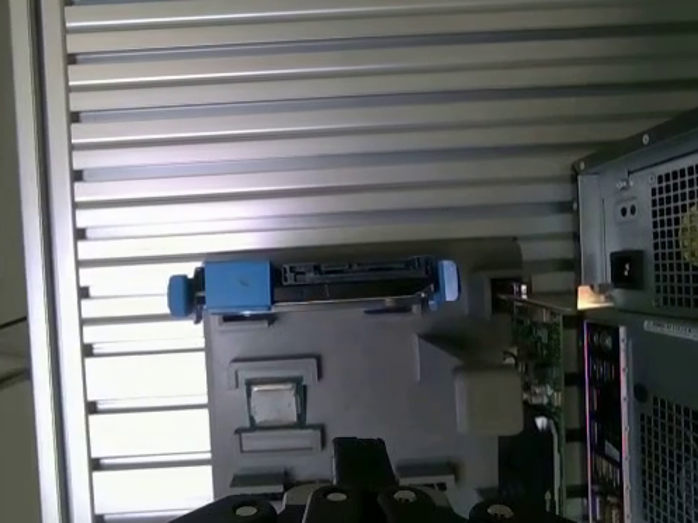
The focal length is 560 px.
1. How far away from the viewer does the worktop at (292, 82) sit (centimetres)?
roughly 38.1 centimetres
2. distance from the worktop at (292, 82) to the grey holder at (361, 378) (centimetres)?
roughly 20.6 centimetres
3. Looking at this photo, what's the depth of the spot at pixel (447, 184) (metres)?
roughly 0.386 metres
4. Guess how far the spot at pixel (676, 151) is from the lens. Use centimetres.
roughly 30.0 centimetres
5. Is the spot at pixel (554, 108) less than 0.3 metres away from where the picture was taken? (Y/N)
N
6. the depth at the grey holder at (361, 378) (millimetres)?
roughly 371 millimetres
